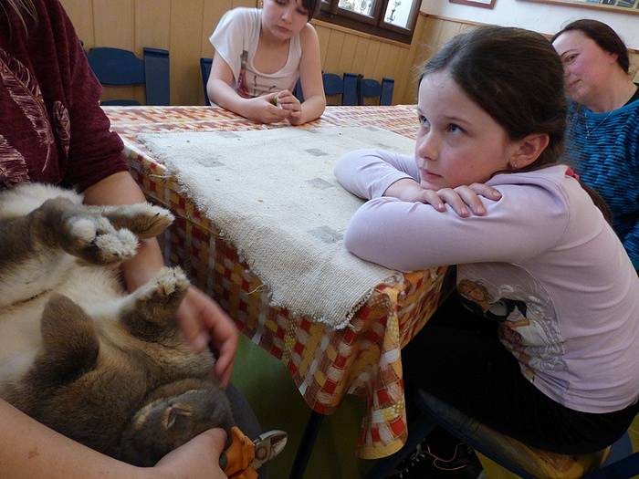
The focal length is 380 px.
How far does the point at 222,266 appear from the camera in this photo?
2.28 ft

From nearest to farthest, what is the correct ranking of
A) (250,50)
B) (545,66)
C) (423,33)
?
(545,66)
(250,50)
(423,33)

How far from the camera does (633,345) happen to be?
0.73 m

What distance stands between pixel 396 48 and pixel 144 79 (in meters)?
2.74

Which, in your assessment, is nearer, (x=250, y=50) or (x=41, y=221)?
(x=41, y=221)

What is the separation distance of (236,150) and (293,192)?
0.71ft

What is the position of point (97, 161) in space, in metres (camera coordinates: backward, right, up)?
(-0.70, -0.41, 0.14)

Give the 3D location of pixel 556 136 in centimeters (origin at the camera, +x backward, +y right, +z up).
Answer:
(-70, 44, 19)

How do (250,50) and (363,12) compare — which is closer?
(250,50)

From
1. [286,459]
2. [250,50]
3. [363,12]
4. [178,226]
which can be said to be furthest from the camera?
[363,12]

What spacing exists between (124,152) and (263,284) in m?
0.45

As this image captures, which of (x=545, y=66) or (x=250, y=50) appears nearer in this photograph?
(x=545, y=66)

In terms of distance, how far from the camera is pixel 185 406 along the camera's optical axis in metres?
0.50

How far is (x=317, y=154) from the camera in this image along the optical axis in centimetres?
94

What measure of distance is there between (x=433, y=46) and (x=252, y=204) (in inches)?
154

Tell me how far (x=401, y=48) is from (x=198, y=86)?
2.44m

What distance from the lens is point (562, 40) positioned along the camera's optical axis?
54.0 inches

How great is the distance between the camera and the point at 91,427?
0.47 meters

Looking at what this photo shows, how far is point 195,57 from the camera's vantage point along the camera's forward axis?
2.29 meters

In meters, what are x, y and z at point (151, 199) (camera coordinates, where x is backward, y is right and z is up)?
(-0.79, -0.35, 0.08)

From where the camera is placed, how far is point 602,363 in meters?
0.69

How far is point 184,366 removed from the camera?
577mm

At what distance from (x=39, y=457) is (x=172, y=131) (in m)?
0.69
